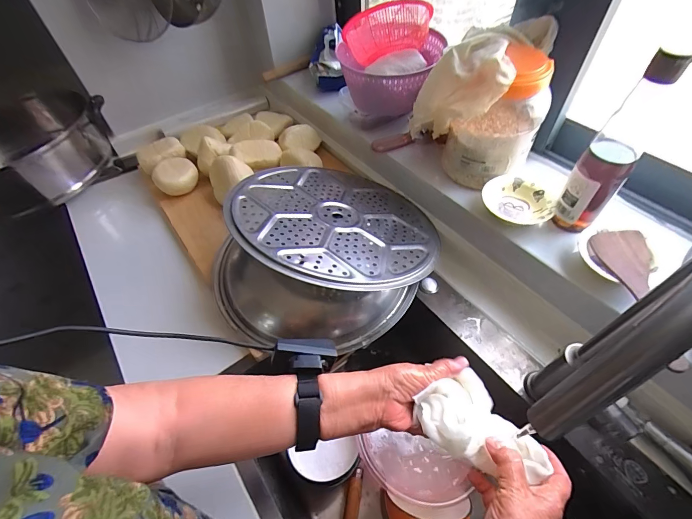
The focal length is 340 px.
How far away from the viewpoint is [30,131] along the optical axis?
878 millimetres

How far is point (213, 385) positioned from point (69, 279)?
0.91 meters

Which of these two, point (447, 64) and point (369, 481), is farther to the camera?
point (369, 481)

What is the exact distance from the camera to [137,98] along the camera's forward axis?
2.989 feet

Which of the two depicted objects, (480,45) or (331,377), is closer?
(331,377)

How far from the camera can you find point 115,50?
760 mm

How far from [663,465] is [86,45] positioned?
1279mm

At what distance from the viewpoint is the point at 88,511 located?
0.575 feet

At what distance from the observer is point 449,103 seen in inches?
21.06

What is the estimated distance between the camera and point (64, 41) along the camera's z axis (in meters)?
0.79

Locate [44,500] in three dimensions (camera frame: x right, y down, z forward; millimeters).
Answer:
(-149, 119, 169)

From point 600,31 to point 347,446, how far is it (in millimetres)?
735

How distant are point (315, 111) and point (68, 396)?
2.560 ft

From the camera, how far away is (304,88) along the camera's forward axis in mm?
889

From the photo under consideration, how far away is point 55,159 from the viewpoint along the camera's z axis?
0.74 metres

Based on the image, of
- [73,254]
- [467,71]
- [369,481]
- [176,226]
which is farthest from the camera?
[73,254]

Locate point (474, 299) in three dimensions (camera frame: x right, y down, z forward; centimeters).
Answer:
(22.8, 7.2, 61.0)

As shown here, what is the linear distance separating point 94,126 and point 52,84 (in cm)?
12.8

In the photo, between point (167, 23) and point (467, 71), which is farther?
point (167, 23)

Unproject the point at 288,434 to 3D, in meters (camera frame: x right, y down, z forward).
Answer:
(-0.055, 0.169, 0.329)

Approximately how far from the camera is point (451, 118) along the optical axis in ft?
1.82

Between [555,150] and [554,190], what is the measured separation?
0.08m

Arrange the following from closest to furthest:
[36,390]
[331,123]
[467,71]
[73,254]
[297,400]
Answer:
[36,390] → [297,400] → [467,71] → [331,123] → [73,254]
